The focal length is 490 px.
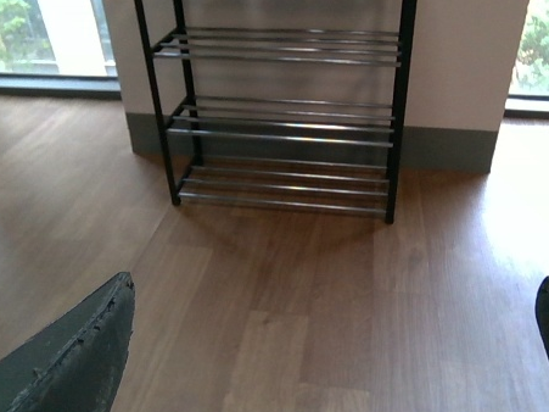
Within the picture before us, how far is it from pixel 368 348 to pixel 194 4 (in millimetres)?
811

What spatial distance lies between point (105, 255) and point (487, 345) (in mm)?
741

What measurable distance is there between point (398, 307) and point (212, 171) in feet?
1.968

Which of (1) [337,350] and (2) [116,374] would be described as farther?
(1) [337,350]

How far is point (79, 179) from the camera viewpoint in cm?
124.3

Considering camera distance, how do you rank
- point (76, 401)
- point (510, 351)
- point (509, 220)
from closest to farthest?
1. point (76, 401)
2. point (510, 351)
3. point (509, 220)

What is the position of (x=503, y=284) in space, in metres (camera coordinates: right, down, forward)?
(0.429, 0.147, 0.896)

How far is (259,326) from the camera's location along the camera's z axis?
0.851 metres

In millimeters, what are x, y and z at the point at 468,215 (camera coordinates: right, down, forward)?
(433, 20, 1066)

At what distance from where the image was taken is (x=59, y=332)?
8.0cm

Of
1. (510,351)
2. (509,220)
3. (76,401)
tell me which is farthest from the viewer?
(509,220)

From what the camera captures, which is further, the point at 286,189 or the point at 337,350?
the point at 286,189

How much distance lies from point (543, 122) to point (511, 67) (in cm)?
44.4

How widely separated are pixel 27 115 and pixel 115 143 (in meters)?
0.383

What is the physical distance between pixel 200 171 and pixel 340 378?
665mm

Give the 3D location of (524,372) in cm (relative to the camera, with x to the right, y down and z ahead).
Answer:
(39.0, 26.0, 74.9)

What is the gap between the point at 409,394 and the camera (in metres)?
0.733

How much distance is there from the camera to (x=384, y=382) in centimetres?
75.2

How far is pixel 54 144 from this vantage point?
139.1 cm

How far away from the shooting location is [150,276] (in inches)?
37.74

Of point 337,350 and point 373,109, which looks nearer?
point 337,350

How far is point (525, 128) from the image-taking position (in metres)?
1.356

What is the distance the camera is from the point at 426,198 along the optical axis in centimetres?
112.8
